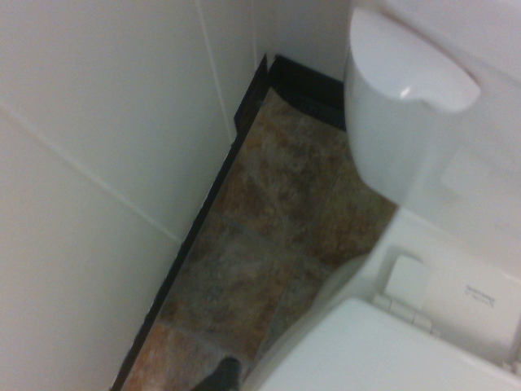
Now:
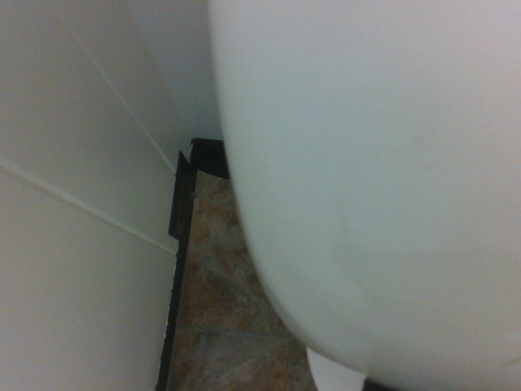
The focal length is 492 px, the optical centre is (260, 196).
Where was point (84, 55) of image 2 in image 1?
out of view
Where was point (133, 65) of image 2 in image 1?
out of view
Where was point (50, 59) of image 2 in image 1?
out of view
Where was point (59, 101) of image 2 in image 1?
out of view
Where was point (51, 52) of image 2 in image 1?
out of view
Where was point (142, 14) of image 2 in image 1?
out of view
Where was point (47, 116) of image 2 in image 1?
out of view
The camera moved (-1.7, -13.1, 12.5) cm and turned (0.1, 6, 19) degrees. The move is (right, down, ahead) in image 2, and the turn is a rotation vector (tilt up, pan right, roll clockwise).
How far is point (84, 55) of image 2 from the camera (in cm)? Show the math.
Match in image 1: out of view, so can't triangulate
Depth ≈ 41.3 cm
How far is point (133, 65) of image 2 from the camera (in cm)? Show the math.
Match in image 1: out of view, so can't triangulate
Depth ≈ 51.2 cm
